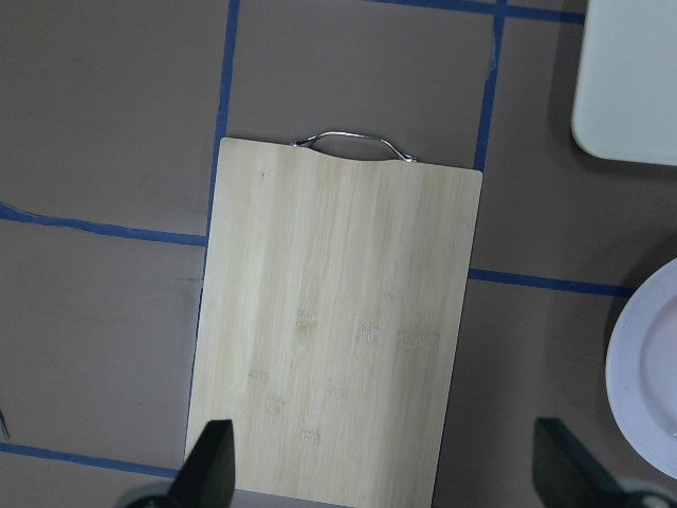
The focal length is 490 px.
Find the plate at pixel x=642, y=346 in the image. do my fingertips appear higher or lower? lower
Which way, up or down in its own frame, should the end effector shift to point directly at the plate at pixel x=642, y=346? down
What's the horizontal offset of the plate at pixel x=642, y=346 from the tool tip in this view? right: 255 mm
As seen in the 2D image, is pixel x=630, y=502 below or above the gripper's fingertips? below
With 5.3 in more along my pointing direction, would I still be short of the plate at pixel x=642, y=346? yes
